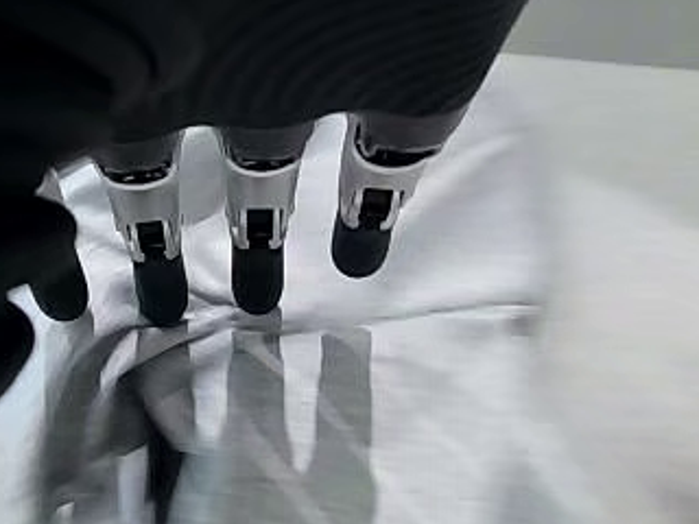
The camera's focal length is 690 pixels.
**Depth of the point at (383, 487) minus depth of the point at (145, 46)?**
About 14.9 centimeters.

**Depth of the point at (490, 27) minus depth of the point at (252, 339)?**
About -14.3 centimeters.

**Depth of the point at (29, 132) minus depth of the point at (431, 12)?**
About -2.8 centimeters.

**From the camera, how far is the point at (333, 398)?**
About 23.1 centimeters.

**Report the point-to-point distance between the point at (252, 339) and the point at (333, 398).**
About 3.5 centimeters.

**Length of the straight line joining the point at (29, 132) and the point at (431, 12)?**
About 4.9 centimeters.

